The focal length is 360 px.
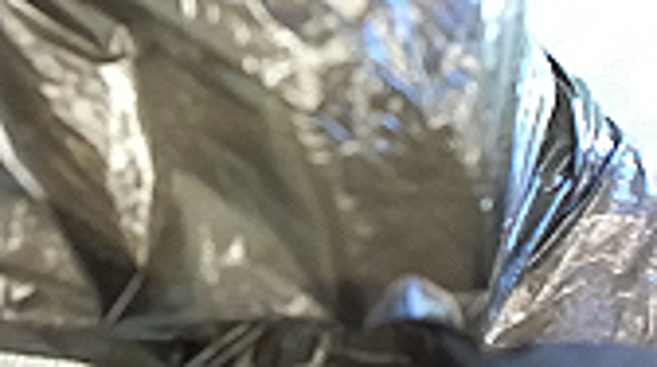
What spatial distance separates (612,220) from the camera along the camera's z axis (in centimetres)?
13.9

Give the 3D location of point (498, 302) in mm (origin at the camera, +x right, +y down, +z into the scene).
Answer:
(57, 40, 119)

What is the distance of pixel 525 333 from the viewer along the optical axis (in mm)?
132

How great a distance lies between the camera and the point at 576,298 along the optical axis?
0.136 m

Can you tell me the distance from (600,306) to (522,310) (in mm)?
38

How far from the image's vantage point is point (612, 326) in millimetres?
143

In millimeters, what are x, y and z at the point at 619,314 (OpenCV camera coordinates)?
(119, 53, 145)

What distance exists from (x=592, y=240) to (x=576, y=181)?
24mm

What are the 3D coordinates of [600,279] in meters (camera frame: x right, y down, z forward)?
(0.106, 0.037, 0.139)

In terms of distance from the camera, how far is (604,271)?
0.455 ft

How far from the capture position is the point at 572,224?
0.439 feet

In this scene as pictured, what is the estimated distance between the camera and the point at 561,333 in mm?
136

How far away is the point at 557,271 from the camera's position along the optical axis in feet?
0.437

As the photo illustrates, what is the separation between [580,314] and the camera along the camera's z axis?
13.7 centimetres
